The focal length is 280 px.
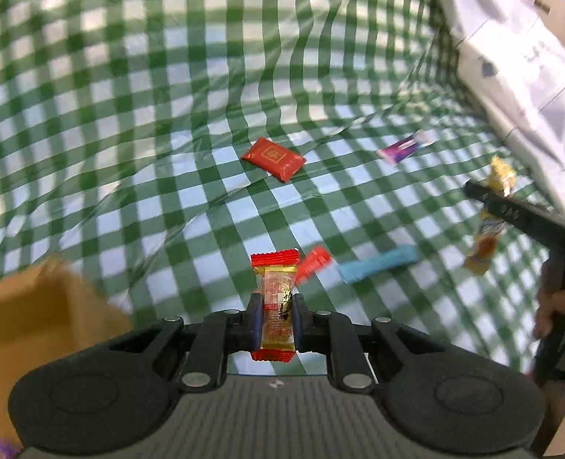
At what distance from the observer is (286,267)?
158 mm

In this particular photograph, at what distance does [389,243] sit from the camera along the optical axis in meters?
0.33

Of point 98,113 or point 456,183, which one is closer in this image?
point 98,113

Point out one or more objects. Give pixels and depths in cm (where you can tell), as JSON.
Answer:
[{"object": "green-and-white checked cloth", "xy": [176, 142], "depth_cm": 35.3}, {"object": "red-ended clear candy wrapper", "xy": [276, 300]}]

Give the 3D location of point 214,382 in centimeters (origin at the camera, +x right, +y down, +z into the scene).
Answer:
(-1.6, 3.6, 5.6)

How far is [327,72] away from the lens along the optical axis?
0.43 meters

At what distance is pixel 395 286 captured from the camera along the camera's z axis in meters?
0.29

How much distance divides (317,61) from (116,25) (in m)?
0.33

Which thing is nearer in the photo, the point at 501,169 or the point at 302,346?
the point at 302,346

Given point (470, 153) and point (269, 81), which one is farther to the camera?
point (470, 153)

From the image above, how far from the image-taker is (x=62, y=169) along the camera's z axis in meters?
0.30

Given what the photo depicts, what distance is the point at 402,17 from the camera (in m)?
0.42

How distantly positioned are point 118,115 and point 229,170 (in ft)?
0.62

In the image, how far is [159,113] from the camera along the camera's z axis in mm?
338

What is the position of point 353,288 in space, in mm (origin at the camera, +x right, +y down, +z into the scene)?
(78, 65, 290)

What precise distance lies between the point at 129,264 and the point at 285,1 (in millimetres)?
440

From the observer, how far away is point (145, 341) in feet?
0.25

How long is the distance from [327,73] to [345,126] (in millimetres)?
111
